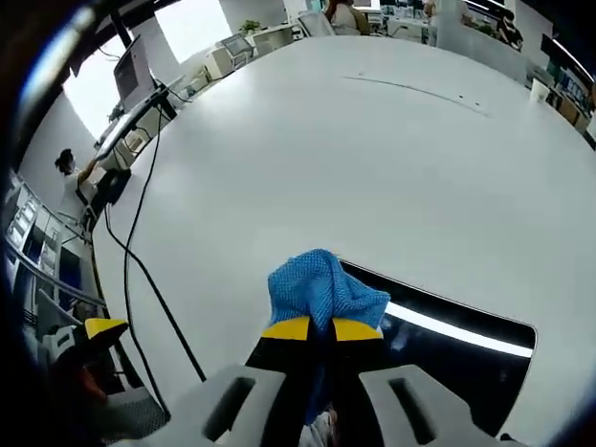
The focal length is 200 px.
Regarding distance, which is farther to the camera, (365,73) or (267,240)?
(365,73)

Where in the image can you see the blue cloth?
(324, 286)

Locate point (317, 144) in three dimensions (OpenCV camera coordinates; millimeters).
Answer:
(22, -94, 224)

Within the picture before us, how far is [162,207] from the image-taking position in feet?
0.820

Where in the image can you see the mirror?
(452, 345)

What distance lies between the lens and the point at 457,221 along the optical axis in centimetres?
13.7

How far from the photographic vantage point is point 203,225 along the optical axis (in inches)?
8.09

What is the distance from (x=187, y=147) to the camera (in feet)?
1.045

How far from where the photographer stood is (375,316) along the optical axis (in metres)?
0.105

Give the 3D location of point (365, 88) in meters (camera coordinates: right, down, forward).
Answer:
(0.114, -0.238, 0.279)

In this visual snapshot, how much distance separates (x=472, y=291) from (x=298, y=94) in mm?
376

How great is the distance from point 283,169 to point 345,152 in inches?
2.78

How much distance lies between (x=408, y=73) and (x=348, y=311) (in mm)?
479

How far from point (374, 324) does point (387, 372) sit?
0.056 metres

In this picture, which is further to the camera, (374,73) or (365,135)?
(374,73)

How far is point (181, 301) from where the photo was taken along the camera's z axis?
0.167 meters

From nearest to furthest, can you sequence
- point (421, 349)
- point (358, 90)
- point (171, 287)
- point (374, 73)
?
point (421, 349), point (171, 287), point (358, 90), point (374, 73)

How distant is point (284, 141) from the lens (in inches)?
9.49

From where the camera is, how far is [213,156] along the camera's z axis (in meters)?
0.269
